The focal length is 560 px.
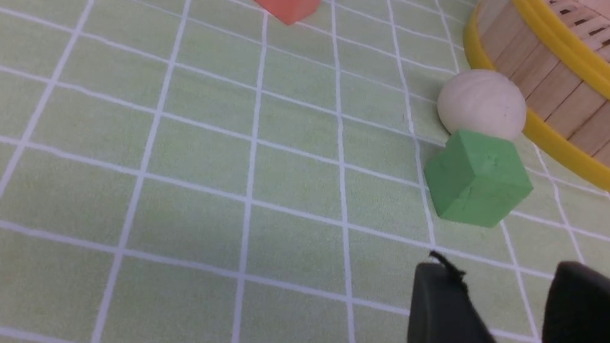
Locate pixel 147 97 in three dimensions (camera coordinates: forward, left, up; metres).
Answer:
(0.265, 0.075, 0.036)

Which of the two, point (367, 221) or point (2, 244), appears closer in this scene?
point (2, 244)

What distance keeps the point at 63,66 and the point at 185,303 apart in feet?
0.426

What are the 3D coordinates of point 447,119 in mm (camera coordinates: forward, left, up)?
(337, -85, 31)

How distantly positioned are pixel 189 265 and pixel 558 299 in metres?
0.139

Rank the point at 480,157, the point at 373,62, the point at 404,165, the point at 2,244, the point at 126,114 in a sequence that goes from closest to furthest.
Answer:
1. the point at 2,244
2. the point at 126,114
3. the point at 480,157
4. the point at 404,165
5. the point at 373,62

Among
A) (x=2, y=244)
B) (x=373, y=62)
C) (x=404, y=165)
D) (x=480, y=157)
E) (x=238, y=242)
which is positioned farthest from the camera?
(x=373, y=62)

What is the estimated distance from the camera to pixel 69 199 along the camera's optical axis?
21.4 cm

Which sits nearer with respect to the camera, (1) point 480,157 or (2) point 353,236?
(2) point 353,236

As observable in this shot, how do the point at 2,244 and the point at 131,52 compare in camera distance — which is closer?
the point at 2,244

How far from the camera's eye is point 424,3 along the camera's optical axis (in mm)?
453

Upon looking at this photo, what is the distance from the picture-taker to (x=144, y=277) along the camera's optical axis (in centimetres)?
20.6

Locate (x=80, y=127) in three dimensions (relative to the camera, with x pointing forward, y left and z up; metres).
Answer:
(0.238, 0.097, 0.019)

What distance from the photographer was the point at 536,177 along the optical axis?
1.147ft

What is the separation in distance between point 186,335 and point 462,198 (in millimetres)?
153

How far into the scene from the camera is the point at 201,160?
25.3 centimetres

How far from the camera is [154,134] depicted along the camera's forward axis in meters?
0.252

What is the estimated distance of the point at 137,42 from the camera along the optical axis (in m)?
0.288

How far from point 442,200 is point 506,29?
16.1 centimetres

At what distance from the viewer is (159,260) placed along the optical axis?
0.213 meters

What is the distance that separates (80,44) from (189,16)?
0.071m

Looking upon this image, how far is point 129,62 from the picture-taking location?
0.276 meters

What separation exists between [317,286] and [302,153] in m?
0.075
